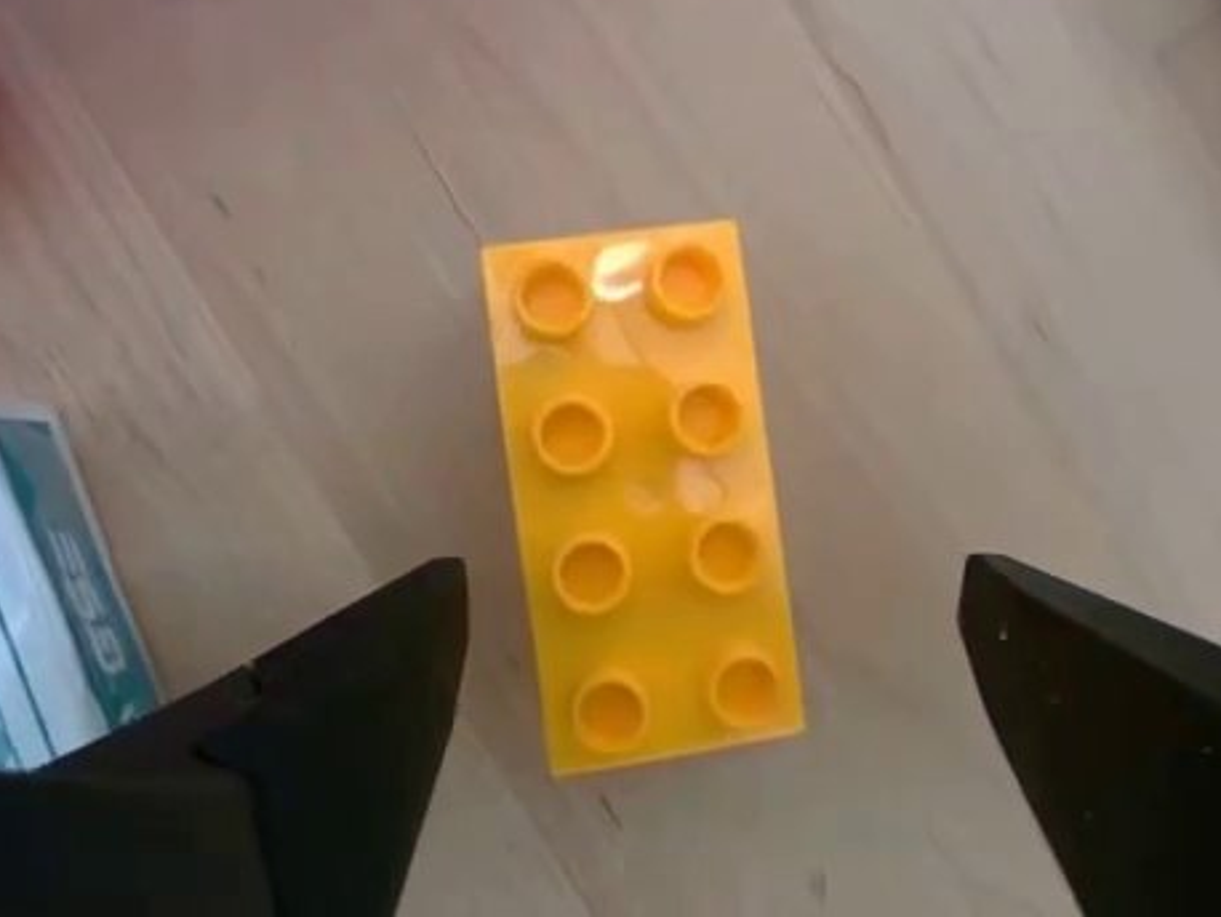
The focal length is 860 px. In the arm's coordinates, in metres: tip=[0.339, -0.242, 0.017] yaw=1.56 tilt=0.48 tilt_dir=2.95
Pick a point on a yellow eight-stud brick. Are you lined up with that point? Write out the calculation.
Yellow eight-stud brick: pixel (638, 491)
Where the gripper would land: (710, 589)
Offset right in the image ≈ -0.010 m
Offset up in the image ≈ 0.012 m
Image right, in the arm's axes = (cos(yaw), sin(yaw)) = (cos(1.56), sin(1.56)) = (0.011, 1.000)
Image up, in the arm's axes = (-sin(yaw), cos(yaw)) = (-1.000, 0.011)
Move = offset right × image right + offset up × image up = -0.010 × (0.011, 1.000) + 0.012 × (-1.000, 0.011) = (-0.012, -0.010) m
Goal = tip + move = (0.339, -0.242) + (-0.012, -0.010) = (0.327, -0.252) m
Length of the move = √((-0.012)² + (-0.010)²) = 0.016 m
Lined up (within 0.02 m)? 0.016 < 0.02, so yes
